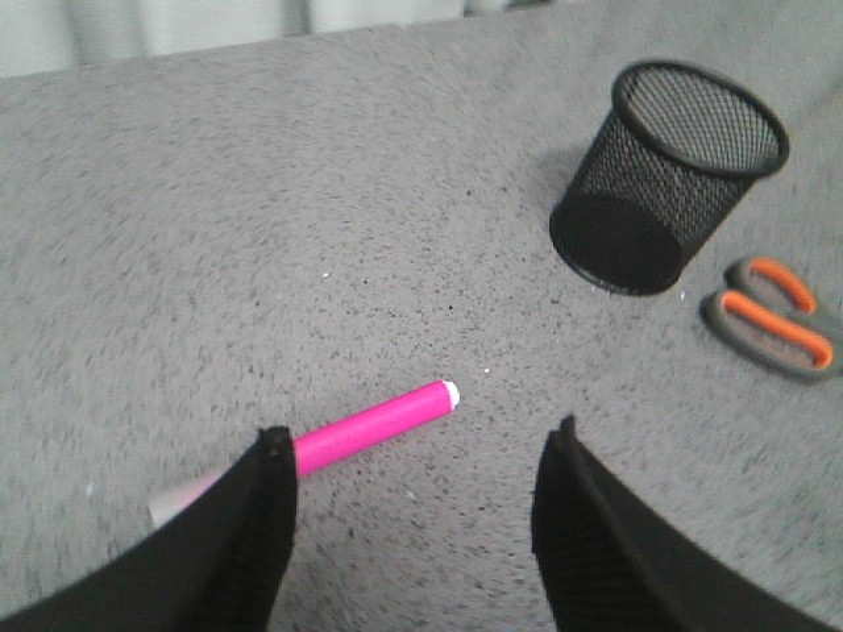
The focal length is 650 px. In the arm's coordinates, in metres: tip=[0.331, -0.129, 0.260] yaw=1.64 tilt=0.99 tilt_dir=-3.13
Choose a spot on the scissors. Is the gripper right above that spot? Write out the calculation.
Scissors: pixel (768, 315)
Spot straight below the gripper: (365, 622)
Offset right in the image: about 0.208 m
Offset up in the image: about 0.158 m
Image right, in the arm's axes = (cos(yaw), sin(yaw)) = (cos(1.64), sin(1.64)) = (-0.069, 0.998)
Image up, in the arm's axes = (-sin(yaw), cos(yaw)) = (-0.998, -0.069)
Move = offset right * image right + offset up * image up = 0.208 * (-0.069, 0.998) + 0.158 * (-0.998, -0.069) = (-0.172, 0.197) m
Target = tip + move = (0.331, -0.129) + (-0.172, 0.197) = (0.159, 0.068) m
Distance to move = sqrt((-0.172)^2 + 0.197^2) = 0.262 m
Lined up (within 0.02 m)? 0.262 >= 0.02, so no
